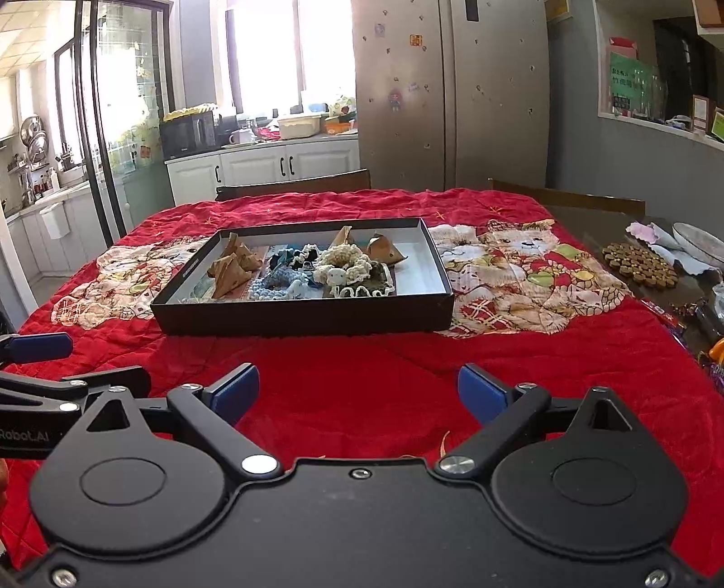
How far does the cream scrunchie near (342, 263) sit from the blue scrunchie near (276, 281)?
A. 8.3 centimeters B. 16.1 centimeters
A
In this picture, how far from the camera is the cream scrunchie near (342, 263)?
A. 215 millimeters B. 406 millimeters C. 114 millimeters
B
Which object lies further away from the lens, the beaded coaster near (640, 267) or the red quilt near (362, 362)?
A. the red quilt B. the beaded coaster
B
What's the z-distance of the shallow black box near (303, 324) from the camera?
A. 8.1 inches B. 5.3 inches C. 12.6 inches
C
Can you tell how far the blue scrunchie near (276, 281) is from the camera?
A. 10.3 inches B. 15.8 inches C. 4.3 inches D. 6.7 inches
B
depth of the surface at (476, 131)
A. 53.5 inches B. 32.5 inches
A
